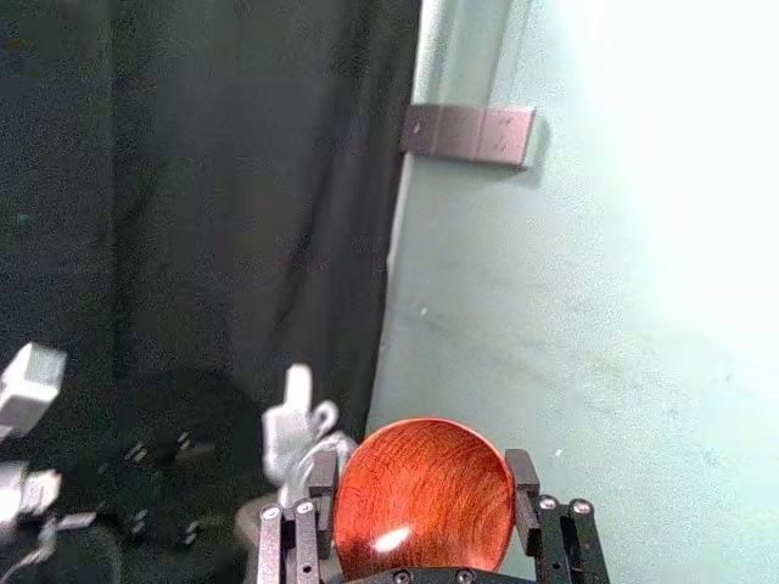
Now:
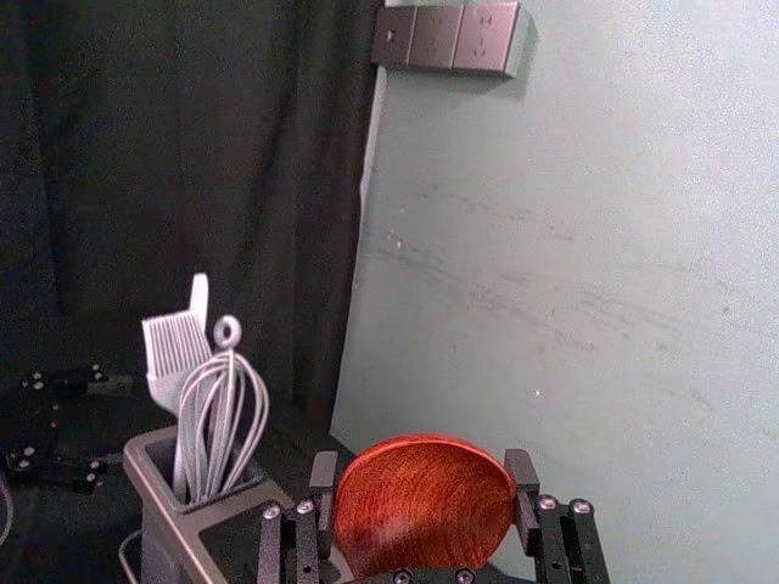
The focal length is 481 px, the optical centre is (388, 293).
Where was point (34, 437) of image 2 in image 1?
[142, 502]
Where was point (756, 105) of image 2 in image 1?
[742, 202]
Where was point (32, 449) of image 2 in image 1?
[143, 513]
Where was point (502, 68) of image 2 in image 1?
[520, 161]
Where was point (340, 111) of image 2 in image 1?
[370, 192]
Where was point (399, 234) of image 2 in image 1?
[424, 302]
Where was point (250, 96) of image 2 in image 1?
[292, 182]
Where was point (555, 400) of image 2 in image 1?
[575, 461]
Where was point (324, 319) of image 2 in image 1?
[352, 380]
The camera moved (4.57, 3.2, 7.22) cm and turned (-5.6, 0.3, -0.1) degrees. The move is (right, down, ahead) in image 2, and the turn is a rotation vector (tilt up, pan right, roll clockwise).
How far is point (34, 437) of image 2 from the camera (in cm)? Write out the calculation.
Same point in image 1: (142, 502)
Lens distortion: small
With the camera's turn undone = (142, 502) rotated by (5.6, -0.3, 0.1) degrees = (148, 448)
Shift in x = 148 - 34 = 114 px
Pixels from centre = 148 - 388 = -240 px
Depth = (focal length × move right - pixels from centre × move ahead) / shift = (481 × 4.57 - (-240) × 7.22) / 114 = (2198.17 - (-1732.8)) / 114 = 3930.97 / 114 = 34.5 cm
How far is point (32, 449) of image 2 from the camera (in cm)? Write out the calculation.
Same point in image 1: (143, 513)
Lens distortion: small
With the camera's turn undone = (143, 513) rotated by (5.6, -0.3, 0.1) degrees = (149, 458)
Shift in x = 149 - 32 = 117 px
Pixels from centre = 149 - 388 = -239 px
Depth = (focal length × move right - pixels from centre × move ahead) / shift = (481 × 4.57 - (-239) × 7.22) / 117 = (2198.17 - (-1725.58)) / 117 = 3923.75 / 117 = 33.5 cm
